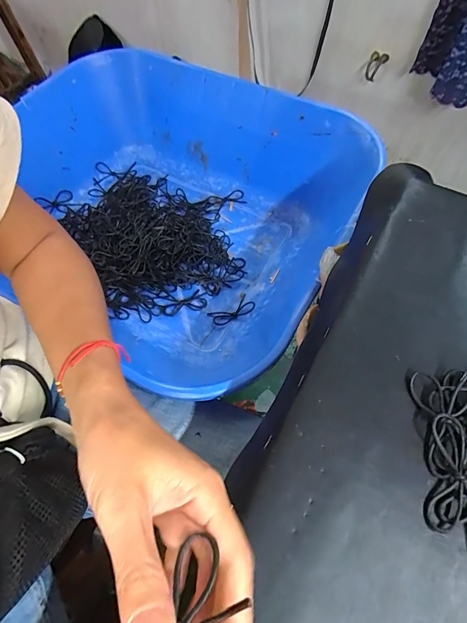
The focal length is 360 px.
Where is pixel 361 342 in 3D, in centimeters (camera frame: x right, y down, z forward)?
(10.4, 2.5, 29.5)

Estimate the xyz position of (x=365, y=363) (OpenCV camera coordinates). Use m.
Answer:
(0.105, 0.041, 0.287)

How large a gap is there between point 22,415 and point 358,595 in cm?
29.9

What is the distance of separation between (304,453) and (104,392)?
0.139 metres

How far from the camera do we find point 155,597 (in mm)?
143

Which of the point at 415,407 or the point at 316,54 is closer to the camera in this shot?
the point at 415,407

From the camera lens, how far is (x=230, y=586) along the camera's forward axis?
163 millimetres

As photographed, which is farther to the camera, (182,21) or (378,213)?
(182,21)

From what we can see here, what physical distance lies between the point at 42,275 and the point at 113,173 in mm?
542

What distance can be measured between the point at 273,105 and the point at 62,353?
0.552m

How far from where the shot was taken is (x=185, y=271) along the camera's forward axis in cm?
62.2

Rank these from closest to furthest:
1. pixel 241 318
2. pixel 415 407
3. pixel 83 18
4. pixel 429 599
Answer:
pixel 429 599 < pixel 415 407 < pixel 241 318 < pixel 83 18

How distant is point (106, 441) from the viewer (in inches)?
7.16

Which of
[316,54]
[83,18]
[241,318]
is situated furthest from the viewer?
[83,18]

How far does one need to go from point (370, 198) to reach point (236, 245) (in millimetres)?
299

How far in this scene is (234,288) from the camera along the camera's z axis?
2.026ft

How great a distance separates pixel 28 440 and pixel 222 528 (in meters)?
0.194

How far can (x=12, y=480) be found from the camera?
0.289 metres

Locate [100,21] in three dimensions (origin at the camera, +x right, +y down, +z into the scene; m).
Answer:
(-0.516, -1.124, 1.402)

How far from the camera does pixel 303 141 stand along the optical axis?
0.639m

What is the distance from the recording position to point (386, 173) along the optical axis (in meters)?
0.411

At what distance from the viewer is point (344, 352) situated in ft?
0.956

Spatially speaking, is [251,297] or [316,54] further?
[316,54]
